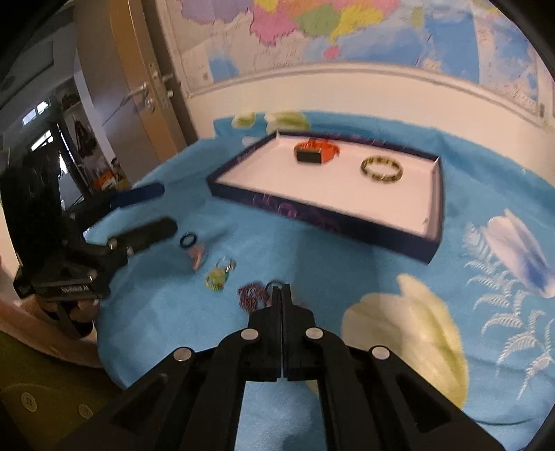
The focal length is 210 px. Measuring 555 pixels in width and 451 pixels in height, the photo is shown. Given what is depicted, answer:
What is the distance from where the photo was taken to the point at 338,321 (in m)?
0.15

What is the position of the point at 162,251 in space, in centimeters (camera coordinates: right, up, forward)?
(-14.9, -1.4, 24.5)

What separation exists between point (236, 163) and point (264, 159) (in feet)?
0.18

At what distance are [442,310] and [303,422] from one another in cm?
13.6

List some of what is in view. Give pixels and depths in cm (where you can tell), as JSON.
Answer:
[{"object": "watch", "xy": [317, 151], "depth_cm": 29.1}, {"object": "wooden door", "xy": [139, 87], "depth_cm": 41.5}, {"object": "bangle", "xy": [381, 169]}, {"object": "beaded bracelet", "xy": [251, 294]}]

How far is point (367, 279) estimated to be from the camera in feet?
0.55

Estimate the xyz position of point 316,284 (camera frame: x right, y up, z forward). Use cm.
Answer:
(3.2, -3.7, 17.6)

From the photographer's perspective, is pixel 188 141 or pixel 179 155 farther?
pixel 188 141

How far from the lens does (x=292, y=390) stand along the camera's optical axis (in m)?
0.12

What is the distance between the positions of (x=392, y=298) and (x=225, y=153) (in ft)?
1.33

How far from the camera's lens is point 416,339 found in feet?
0.40

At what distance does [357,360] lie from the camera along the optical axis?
67mm

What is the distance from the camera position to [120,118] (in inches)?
24.35

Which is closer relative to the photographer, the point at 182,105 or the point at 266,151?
the point at 266,151

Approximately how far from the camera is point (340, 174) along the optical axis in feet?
0.92

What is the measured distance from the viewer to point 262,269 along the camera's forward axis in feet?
0.65

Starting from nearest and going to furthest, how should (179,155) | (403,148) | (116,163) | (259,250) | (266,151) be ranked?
(259,250) < (403,148) < (266,151) < (179,155) < (116,163)

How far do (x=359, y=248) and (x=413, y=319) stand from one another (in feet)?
0.28
